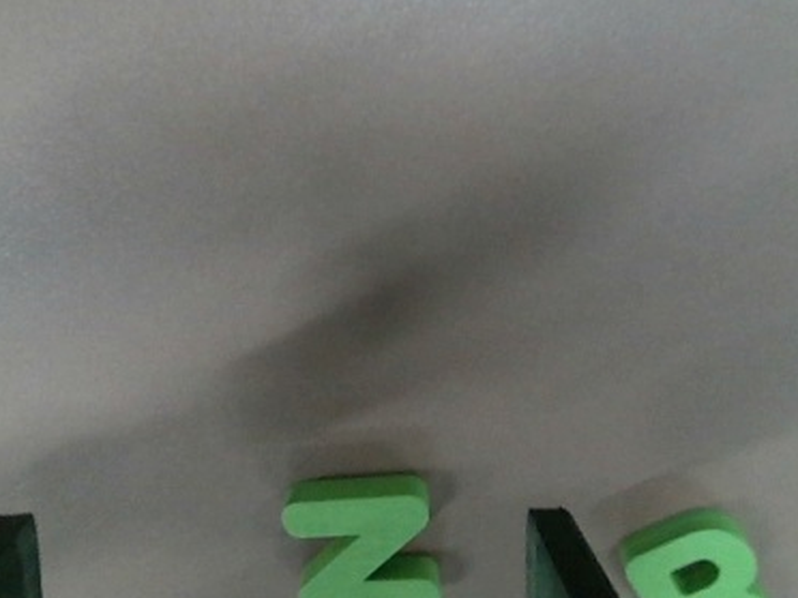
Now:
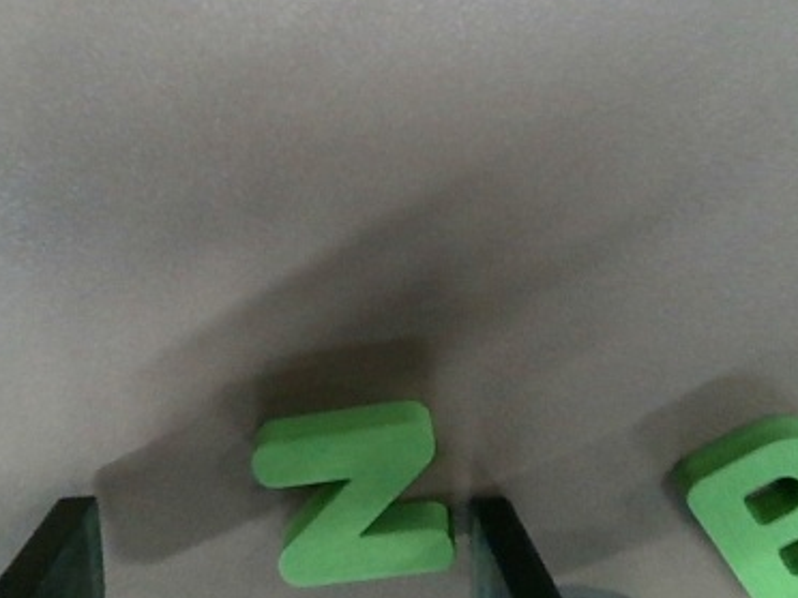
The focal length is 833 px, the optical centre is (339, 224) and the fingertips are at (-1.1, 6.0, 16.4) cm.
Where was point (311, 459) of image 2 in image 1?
[330, 516]
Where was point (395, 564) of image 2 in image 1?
out of view
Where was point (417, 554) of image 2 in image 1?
[410, 597]
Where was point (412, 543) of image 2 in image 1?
[407, 589]
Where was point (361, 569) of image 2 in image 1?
out of view
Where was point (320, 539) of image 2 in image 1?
[332, 581]
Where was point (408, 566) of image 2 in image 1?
out of view
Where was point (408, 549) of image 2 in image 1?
[403, 594]
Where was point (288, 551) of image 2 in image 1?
[305, 590]
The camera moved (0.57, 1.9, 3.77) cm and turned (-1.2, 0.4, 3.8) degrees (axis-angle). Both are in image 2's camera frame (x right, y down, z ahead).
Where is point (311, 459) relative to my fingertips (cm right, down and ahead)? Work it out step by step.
Match in image 1: (330, 516)
Lens distortion: small
With the camera's turn undone = (330, 516) rotated by (1.2, -0.4, -3.8) degrees = (343, 497)
Shift in y = 497 − 459 = 38 px
Pixels from centre = 497 − 224 = 273 px
Depth = (focal length × move down − pixels from centre × move ahead) ÷ shift = (833 × 1.9 − 273 × 3.77) ÷ 38 = (1582.7 − 1029.21) ÷ 38 = 553.49 ÷ 38 = 14.6 cm
Right of the camera = (x − centre x) × depth ÷ focal length = (311 − 339) × 14.6 ÷ 833 = -0.5 cm
Down from the camera = (y − centre y) × depth ÷ focal length = (459 − 224) × 14.6 ÷ 833 = 4.1 cm
From the fingertips = (right, down, depth) − fingertips = (-0.5, 4.1, 14.6) − (-1.1, 6.0, 16.4) = (0.6, -1.9, -1.8) cm
If I closed now, would that point be between the fingertips? no
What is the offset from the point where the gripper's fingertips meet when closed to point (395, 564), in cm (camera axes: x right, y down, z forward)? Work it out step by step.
Match in image 1: out of view, so can't triangulate
Depth by eye ≈ 14.5 cm
Right of the camera = (x − centre x) × depth ÷ focal length = (395 − 339) × 14.5 ÷ 833 = 1.0 cm
Down from the camera = (y − centre y) × depth ÷ focal length = (564 − 224) × 14.5 ÷ 833 = 5.9 cm
From the fingertips = (right, down, depth) − fingertips = (1.0, 5.9, 14.5) − (-1.1, 6.0, 16.4) = (2.1, -0.1, -1.9) cm
If I closed now, would that point be between the fingertips? maybe
